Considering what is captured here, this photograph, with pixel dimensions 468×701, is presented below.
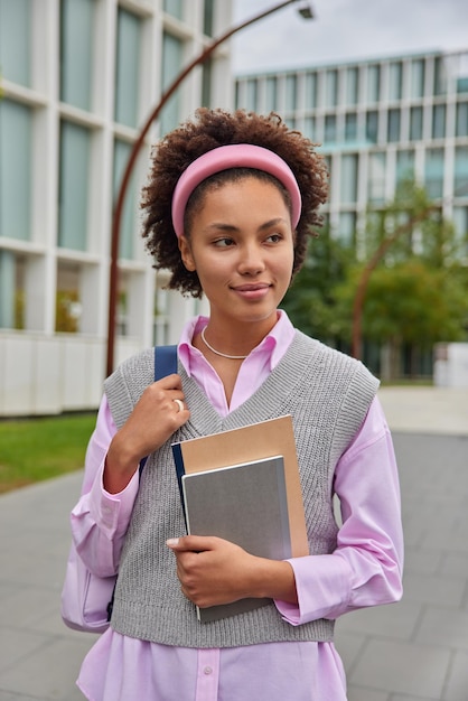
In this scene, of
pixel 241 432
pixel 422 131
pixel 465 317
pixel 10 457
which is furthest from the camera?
pixel 422 131

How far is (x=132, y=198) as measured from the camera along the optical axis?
19.4 metres

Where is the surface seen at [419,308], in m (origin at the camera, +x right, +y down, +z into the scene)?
(8.49, -1.92, 38.53)

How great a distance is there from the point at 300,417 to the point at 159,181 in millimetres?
572

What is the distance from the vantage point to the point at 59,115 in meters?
17.7

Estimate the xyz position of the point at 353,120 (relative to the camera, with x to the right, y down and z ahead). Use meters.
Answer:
(8.17, -15.77, 57.66)

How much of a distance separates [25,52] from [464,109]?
4357cm

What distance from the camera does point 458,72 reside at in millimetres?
54844

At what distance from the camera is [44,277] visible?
56.2ft

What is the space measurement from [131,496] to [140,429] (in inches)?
5.3

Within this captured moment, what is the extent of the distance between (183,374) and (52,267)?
52.8 feet

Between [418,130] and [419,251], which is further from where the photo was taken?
[418,130]

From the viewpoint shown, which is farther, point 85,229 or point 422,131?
point 422,131

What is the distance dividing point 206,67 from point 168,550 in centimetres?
2251

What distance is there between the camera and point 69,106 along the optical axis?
17.7 m

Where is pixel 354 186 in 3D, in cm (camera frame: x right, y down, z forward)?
(794, -1082, 5547)

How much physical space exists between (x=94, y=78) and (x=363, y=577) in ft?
60.3

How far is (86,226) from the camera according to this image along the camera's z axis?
18.5 meters

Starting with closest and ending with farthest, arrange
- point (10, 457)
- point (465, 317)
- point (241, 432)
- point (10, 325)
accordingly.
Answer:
point (241, 432), point (10, 457), point (10, 325), point (465, 317)

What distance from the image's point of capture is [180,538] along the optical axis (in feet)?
4.56

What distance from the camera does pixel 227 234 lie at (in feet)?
4.93

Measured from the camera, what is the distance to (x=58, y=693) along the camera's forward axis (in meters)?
3.69

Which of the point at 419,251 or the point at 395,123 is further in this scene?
the point at 395,123
